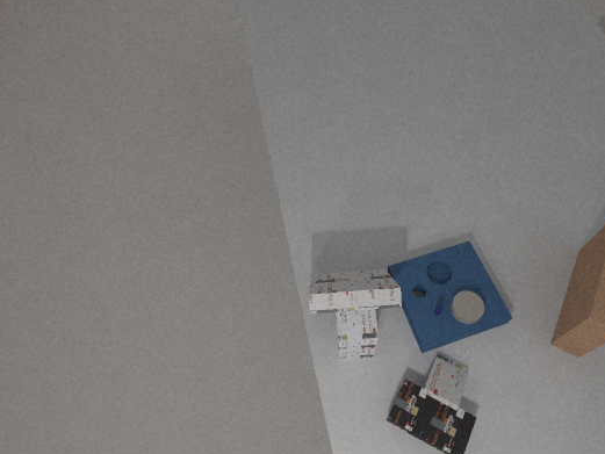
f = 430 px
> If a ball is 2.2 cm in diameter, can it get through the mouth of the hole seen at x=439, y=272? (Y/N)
Y
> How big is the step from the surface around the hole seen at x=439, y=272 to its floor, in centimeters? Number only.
1.5
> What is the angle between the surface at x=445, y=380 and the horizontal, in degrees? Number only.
28
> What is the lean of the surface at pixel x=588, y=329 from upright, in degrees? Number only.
0
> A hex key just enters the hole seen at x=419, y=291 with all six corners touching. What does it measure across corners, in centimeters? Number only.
2.5
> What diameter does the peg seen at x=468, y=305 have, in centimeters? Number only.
5.4
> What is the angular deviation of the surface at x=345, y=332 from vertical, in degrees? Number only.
90
